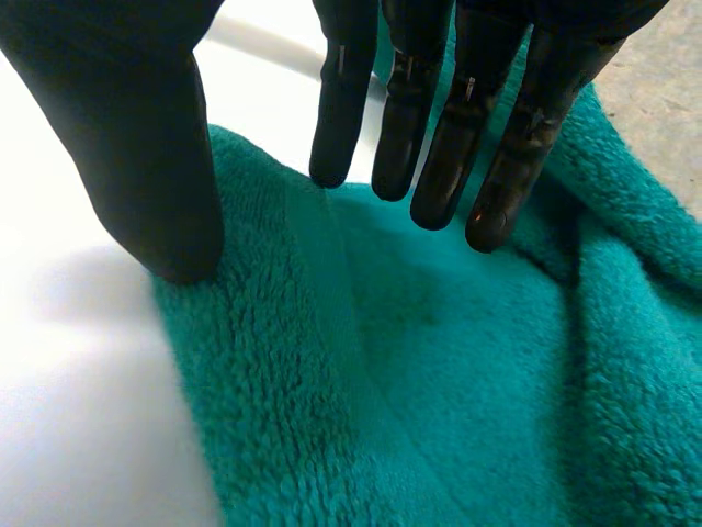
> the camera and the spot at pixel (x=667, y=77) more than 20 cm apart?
yes
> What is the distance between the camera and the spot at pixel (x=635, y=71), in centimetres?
54.5 cm
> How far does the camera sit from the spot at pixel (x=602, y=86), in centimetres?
57.5 cm
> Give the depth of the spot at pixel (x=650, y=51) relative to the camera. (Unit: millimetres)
532 mm
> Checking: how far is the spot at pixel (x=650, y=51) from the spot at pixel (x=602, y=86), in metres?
0.061 m
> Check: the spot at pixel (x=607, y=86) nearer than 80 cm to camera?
yes
